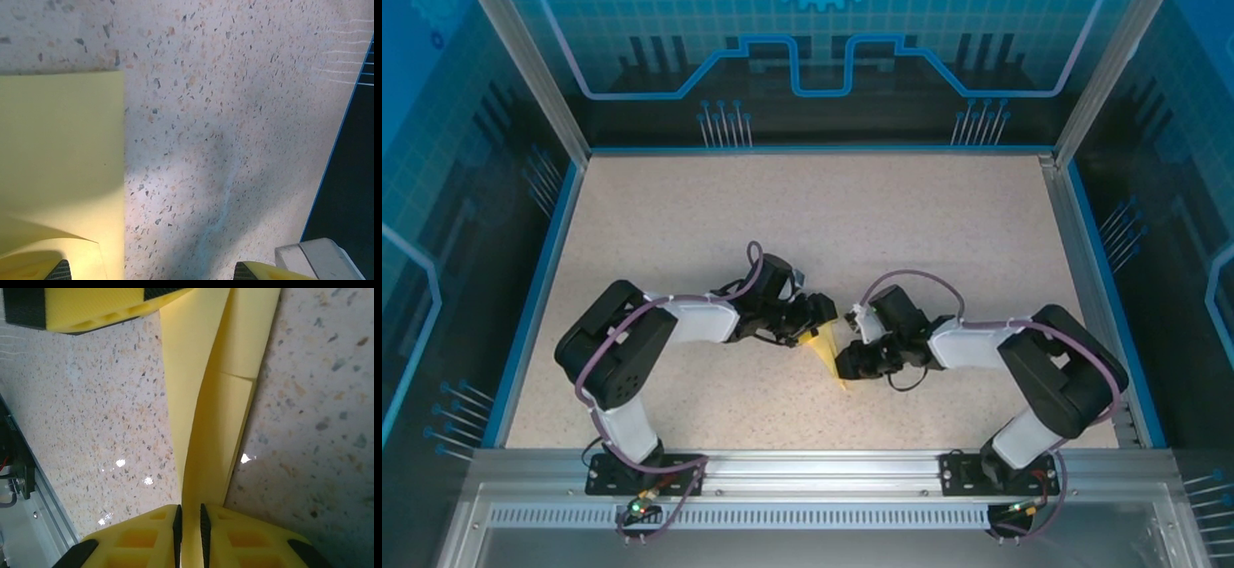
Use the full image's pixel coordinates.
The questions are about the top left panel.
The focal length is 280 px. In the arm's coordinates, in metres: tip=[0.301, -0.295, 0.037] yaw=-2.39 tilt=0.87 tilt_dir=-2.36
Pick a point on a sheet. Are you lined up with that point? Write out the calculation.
Sheet: pixel (19, 157)
Going straight down, the gripper lands at: (102, 240)
Error right in the picture ≈ -0.024 m
Error up in the picture ≈ 0.043 m
Picture right, in the arm's axes = (cos(yaw), sin(yaw)) = (cos(-2.39), sin(-2.39)) = (-0.731, -0.683)
Picture up, in the arm's axes = (-sin(yaw), cos(yaw)) = (0.683, -0.731)
Move = error right * picture right + error up * picture up = -0.024 * (-0.731, -0.683) + 0.043 * (0.683, -0.731) = (0.047, -0.015) m
New position = tip + move = (0.301, -0.295) + (0.047, -0.015) = (0.348, -0.310) m
Length of the move = sqrt(0.047^2 + (-0.015)^2) = 0.049 m
Lined up (within 0.02 m)? 0.049 >= 0.02, so no
